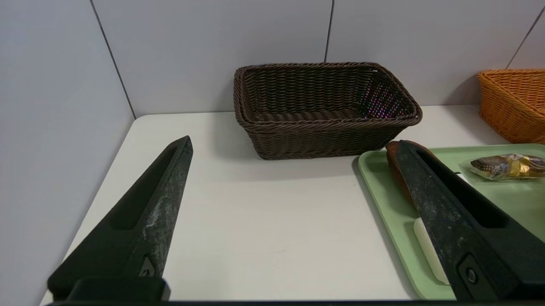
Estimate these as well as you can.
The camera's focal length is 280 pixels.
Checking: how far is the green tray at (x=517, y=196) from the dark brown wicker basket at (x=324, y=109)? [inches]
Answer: I get 14.2 in.
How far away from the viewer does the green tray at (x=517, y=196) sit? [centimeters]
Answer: Estimated at 42.7 cm.
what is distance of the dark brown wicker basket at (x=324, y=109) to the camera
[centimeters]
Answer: The dark brown wicker basket at (x=324, y=109) sits about 59.5 cm away.
